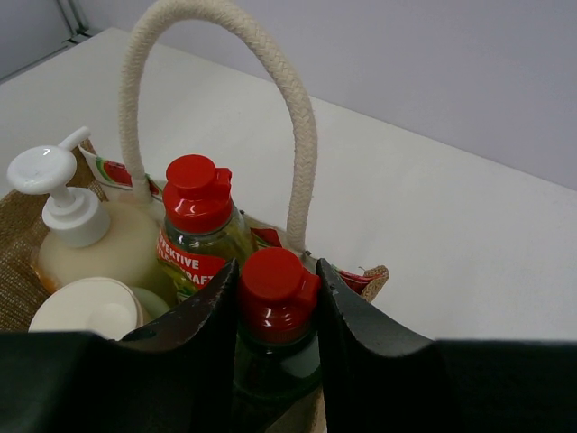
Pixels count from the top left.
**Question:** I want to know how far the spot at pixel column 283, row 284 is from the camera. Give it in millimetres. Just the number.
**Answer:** 119

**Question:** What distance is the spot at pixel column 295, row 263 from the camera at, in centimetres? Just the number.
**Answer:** 12.4

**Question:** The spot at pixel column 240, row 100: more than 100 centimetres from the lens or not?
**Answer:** No.

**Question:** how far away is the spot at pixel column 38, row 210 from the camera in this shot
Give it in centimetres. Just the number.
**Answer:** 21.7

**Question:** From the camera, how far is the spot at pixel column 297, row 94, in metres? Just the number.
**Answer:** 0.139

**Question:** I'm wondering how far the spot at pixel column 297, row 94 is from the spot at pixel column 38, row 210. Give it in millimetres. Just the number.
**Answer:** 183

